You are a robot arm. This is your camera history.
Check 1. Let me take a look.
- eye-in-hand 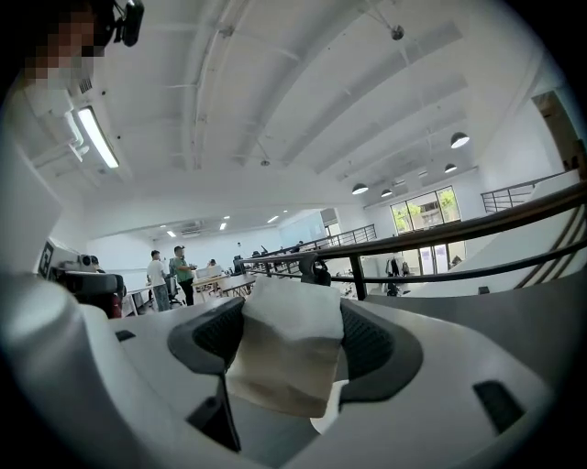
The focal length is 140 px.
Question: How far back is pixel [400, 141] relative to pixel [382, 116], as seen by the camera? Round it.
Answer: 3 ft

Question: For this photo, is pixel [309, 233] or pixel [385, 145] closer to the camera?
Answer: pixel [385, 145]

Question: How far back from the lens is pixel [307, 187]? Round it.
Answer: 16 ft

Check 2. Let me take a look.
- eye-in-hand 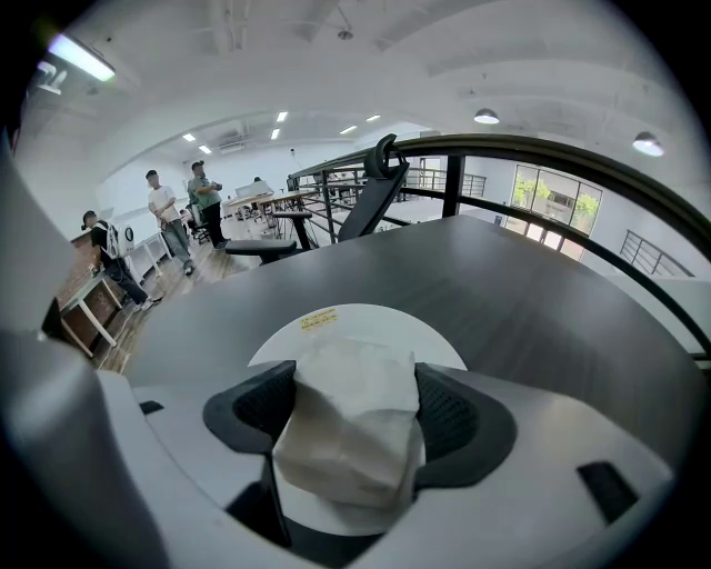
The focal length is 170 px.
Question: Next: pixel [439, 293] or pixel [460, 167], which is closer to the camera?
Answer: pixel [439, 293]

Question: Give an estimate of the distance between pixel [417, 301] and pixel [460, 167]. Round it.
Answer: 2 ft

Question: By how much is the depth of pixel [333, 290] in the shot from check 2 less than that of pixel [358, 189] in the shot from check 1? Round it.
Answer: 13 ft

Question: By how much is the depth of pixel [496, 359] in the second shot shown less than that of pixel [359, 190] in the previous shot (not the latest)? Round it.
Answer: 13 ft

